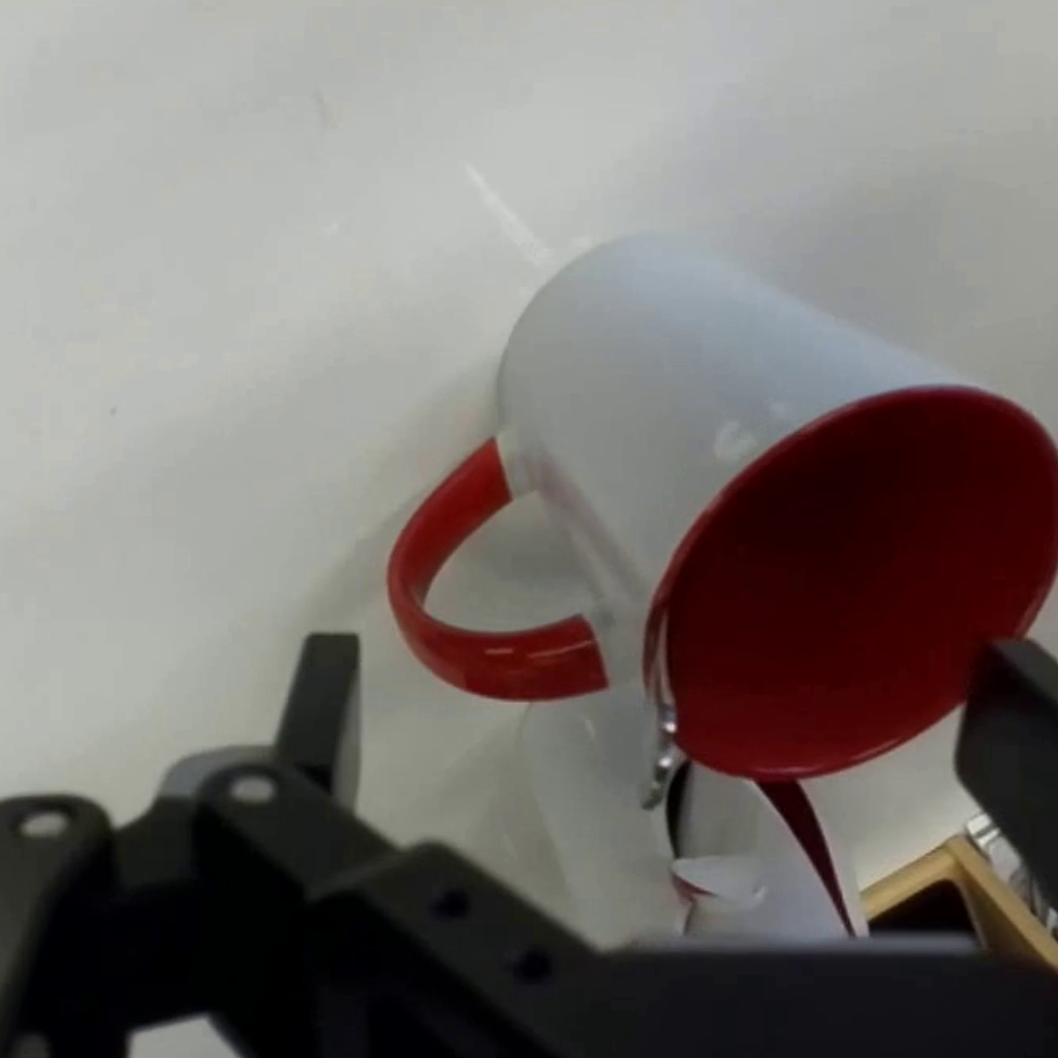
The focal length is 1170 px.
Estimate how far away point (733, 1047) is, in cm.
7.6
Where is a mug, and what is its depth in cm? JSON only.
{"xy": [803, 493], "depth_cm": 27.4}
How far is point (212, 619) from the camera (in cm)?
31.4
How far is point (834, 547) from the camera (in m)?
0.268
